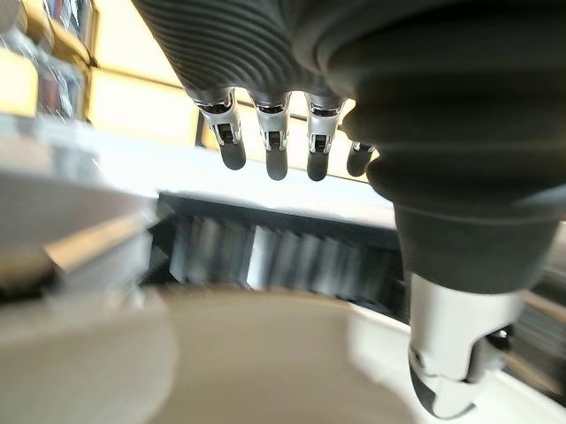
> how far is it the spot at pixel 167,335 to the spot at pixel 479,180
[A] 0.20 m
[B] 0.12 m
B
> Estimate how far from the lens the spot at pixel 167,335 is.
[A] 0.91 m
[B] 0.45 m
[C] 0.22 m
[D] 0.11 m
D
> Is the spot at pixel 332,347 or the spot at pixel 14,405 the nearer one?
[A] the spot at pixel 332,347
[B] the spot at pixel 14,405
B
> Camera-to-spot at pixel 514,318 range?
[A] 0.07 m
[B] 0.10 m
A
